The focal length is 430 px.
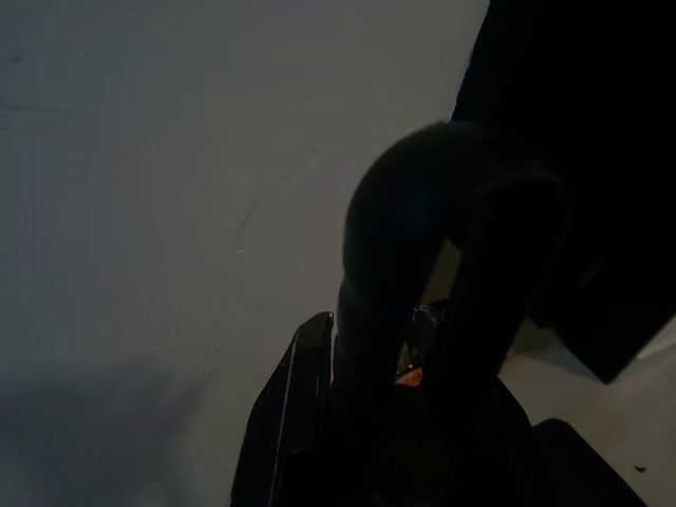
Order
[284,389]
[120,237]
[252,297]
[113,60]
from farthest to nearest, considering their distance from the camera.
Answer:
[252,297] → [120,237] → [113,60] → [284,389]

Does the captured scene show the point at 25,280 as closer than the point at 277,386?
No

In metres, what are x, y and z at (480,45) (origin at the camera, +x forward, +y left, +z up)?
(0.229, -0.078, 0.110)

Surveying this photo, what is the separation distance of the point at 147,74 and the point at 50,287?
0.388ft

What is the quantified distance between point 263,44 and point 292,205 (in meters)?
0.089

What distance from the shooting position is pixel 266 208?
0.239 metres

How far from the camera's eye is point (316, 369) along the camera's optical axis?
78 mm

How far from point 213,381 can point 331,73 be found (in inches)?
9.06

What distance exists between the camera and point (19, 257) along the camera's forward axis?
195 mm

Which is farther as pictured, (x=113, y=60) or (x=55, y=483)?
(x=55, y=483)

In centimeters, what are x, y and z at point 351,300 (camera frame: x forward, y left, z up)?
(6.3, -0.2, -0.8)

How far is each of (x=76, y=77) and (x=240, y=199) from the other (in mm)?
90

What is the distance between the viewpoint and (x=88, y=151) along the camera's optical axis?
17.9cm

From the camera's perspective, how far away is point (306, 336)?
89 mm

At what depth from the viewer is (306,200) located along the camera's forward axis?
248mm

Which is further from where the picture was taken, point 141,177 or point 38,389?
point 38,389

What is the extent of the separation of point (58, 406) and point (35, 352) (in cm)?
5.2

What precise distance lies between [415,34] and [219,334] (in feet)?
0.705

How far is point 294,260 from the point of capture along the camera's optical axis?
0.899 ft

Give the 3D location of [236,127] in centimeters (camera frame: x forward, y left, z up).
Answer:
(20.1, 4.7, 5.7)

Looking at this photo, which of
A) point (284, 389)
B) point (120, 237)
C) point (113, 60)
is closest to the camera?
point (284, 389)

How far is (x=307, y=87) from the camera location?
0.667ft

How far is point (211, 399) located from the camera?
327 millimetres
